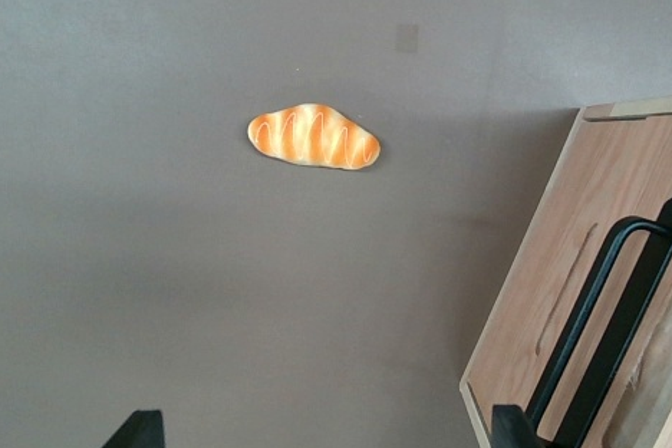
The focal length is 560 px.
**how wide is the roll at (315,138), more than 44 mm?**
yep

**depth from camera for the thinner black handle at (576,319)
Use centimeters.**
Looks like 37.2 cm.

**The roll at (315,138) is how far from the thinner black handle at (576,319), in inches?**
About 12.1 in.

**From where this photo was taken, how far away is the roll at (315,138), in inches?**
Maybe 22.1 in.

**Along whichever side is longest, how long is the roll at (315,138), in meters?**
0.134 m, roughly.

